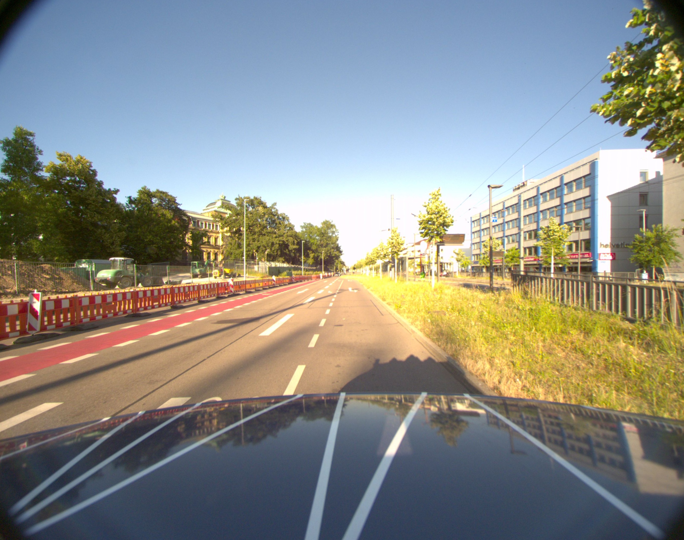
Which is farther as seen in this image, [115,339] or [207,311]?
[207,311]

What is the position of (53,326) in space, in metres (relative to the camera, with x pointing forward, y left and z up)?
(8.44, 10.17, -1.89)

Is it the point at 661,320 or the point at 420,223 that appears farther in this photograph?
the point at 420,223

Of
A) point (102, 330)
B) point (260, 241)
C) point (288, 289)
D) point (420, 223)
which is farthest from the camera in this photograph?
point (260, 241)

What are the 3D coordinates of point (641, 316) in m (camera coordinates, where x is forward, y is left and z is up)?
(4.81, -5.97, -0.88)

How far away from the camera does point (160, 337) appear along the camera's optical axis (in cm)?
681

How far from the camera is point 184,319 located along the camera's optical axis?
31.4 ft

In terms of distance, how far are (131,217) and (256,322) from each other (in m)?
45.0

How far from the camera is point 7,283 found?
1321cm

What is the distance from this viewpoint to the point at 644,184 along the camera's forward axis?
35445 millimetres

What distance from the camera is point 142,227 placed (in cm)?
3901

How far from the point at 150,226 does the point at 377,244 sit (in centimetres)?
3808

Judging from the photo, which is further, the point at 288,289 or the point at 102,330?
the point at 288,289

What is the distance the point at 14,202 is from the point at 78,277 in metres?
21.1

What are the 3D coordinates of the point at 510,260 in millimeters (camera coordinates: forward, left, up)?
(46257, -32128, 2438)

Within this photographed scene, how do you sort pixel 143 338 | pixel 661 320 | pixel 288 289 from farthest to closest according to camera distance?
pixel 288 289, pixel 143 338, pixel 661 320

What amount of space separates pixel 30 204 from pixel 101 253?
358 inches

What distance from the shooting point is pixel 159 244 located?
39384 millimetres

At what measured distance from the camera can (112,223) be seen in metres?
35.3

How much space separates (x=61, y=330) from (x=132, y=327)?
5.33ft

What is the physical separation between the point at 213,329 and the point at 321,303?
5.81m

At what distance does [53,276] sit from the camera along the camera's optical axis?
1578cm

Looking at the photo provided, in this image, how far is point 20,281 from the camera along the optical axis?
13675mm
